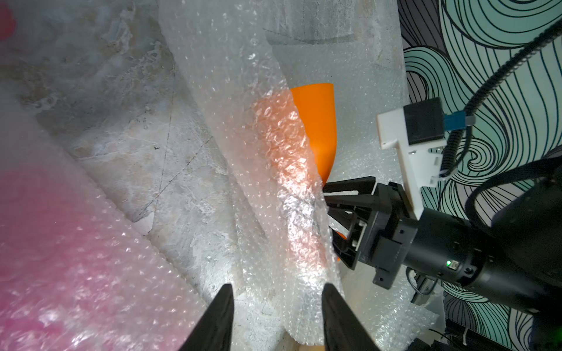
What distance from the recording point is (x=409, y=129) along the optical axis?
159 mm

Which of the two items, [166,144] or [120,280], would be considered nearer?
[120,280]

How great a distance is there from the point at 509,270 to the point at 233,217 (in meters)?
0.247

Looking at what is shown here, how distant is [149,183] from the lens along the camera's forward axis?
0.594 feet

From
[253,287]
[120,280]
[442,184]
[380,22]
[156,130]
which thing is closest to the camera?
[120,280]

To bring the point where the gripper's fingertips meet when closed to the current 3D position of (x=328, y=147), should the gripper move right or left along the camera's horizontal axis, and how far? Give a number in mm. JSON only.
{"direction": "right", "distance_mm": 50}

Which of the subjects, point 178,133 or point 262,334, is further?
point 262,334

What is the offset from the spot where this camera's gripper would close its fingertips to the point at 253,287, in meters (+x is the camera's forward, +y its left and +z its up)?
(0.146, 0.030, -0.075)

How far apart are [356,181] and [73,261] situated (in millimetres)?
245

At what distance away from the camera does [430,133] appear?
0.506 ft

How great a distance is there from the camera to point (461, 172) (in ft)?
1.596

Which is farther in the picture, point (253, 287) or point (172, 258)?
point (253, 287)

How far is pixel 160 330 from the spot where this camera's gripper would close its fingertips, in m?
0.098

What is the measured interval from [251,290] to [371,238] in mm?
154

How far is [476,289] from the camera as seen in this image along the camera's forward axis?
166 millimetres

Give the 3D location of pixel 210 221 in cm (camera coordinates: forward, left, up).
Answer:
(21.1, 7.3, -4.4)

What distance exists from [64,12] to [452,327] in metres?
1.045

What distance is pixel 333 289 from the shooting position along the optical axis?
87 millimetres

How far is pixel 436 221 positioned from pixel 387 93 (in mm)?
299

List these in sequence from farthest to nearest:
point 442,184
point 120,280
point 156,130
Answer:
point 442,184 > point 156,130 > point 120,280

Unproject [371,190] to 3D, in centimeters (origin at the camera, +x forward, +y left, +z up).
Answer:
(23.1, -11.0, -1.4)

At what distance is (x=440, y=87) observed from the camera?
456 mm

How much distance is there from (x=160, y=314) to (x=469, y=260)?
244 millimetres

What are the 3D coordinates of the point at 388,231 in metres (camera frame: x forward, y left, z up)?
(0.175, -0.099, -0.045)

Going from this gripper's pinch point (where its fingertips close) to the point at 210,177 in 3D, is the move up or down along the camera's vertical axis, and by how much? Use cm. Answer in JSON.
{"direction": "up", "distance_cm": 5.1}

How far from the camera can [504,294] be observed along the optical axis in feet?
0.521

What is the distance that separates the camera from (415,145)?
0.522 feet
